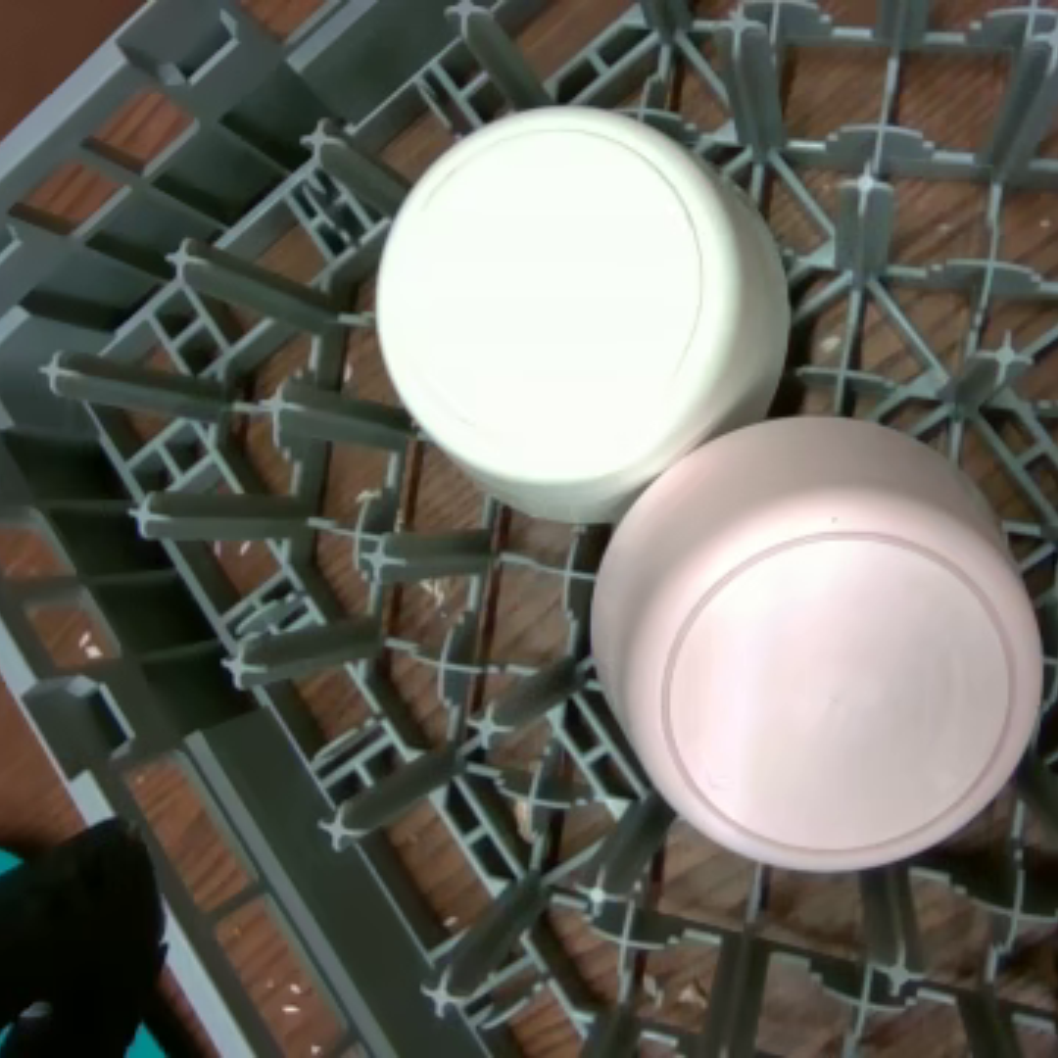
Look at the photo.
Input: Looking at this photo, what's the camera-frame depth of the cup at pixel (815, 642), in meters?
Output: 0.217 meters
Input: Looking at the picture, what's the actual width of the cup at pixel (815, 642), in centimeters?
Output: 9.8 centimeters
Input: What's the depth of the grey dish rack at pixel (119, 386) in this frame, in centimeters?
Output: 29.5 centimeters
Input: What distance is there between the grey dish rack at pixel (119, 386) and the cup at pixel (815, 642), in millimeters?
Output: 225 millimeters
